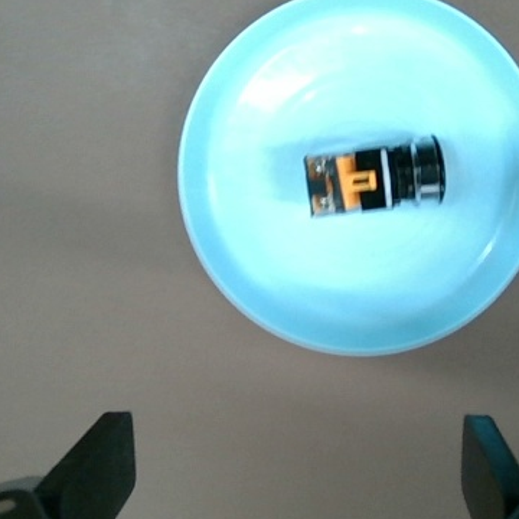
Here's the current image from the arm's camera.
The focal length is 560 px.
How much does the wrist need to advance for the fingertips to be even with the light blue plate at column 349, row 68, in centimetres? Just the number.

13.3

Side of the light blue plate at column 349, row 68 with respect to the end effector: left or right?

right

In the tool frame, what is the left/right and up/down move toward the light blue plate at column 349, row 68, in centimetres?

right 1.8, up 13.5

